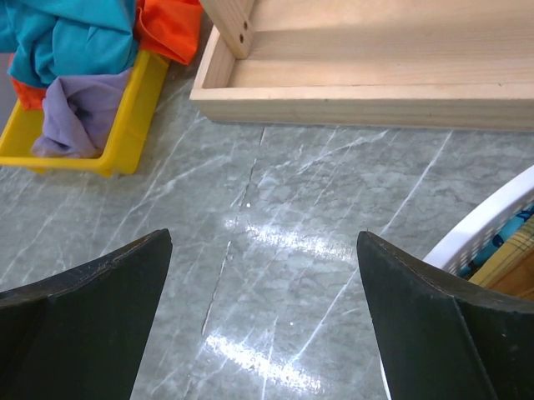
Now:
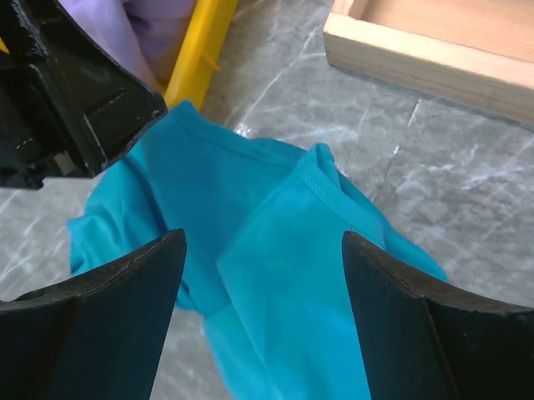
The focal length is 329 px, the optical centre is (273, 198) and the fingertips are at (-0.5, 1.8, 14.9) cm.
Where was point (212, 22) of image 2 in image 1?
[133, 110]
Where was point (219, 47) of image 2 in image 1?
[147, 127]
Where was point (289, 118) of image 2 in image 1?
[190, 159]
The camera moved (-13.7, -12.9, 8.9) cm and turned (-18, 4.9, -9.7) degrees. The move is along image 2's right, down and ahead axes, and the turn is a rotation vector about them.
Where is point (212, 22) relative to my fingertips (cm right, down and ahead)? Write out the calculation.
In image 1: (133, 110)
Lens distortion: small
Without the rotation = (133, 110) rotated by (18, -4.9, 9.7) degrees = (102, -54)
Parallax in x = 102 - 212 = -110 px
Pixels from centre = 102 - 273 = -171 px
Depth = (focal length * move right - pixels from centre * move ahead) / parallax = (329 * (-13.7) - (-171) * 8.9) / (-110) = (-4507.3 - (-1521.9)) / (-110) = -2985.4 / (-110) = 27.1 cm
Right of the camera: about -5.1 cm
Down from the camera: about -14.6 cm
From the fingertips = (right, down, depth) - fingertips = (-5.1, -14.6, 27.1) - (-0.5, 1.8, 14.9) = (-4.6, -16.4, 12.2) cm
Between the fingers? no
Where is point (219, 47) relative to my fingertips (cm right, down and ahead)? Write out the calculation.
In image 1: (147, 127)
Lens distortion: small
Without the rotation = (147, 127) rotated by (18, -4.9, 9.7) degrees = (118, -27)
Parallax in x = 118 - 219 = -101 px
Pixels from centre = 118 - 273 = -155 px
Depth = (focal length * move right - pixels from centre * move ahead) / parallax = (329 * (-13.7) - (-155) * 8.9) / (-101) = (-4507.3 - (-1379.5)) / (-101) = -3127.8 / (-101) = 31.0 cm
Right of the camera: about -5.1 cm
Down from the camera: about -14.4 cm
From the fingertips = (right, down, depth) - fingertips = (-5.1, -14.4, 31.0) - (-0.5, 1.8, 14.9) = (-4.6, -16.2, 16.1) cm
Between the fingers? no
